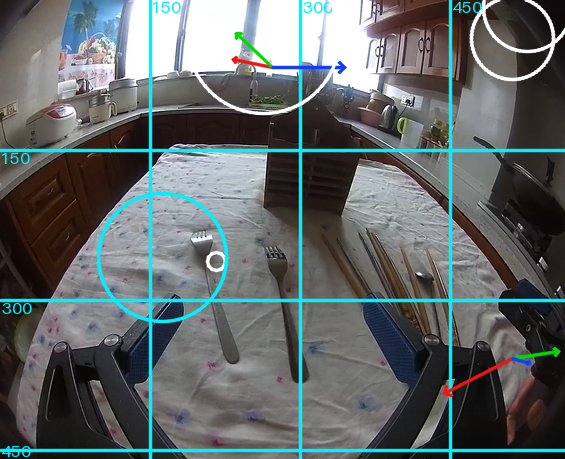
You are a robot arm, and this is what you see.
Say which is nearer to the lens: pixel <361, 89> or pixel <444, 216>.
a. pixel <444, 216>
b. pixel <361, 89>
a.
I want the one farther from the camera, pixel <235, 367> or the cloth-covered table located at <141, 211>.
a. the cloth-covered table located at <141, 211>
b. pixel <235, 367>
a.
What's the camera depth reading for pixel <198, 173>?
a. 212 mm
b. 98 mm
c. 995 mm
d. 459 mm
d.
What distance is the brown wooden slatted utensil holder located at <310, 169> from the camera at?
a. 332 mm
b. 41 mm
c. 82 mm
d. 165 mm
a.
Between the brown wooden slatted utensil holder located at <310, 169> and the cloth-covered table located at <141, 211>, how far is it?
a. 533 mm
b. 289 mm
b.
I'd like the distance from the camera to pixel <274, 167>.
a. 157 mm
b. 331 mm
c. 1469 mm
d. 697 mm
b.
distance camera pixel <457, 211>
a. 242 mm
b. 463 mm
b.
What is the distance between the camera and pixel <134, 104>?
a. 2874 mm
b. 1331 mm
b.
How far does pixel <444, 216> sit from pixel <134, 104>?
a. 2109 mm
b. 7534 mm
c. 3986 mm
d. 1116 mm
a.
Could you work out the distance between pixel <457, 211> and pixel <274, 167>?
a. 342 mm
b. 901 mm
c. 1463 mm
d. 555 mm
d.
